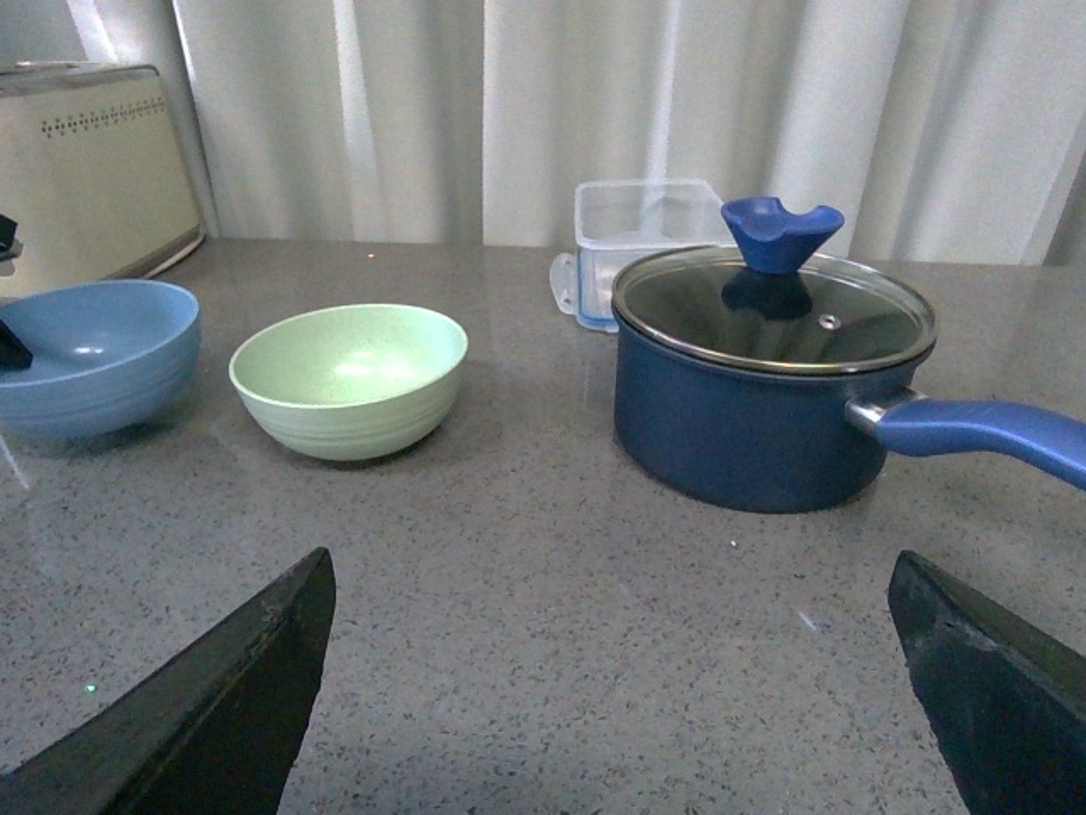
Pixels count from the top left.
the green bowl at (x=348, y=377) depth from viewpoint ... 440 mm
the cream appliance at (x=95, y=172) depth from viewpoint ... 569 mm
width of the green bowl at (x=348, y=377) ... 121 mm
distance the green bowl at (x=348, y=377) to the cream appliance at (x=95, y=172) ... 338 mm
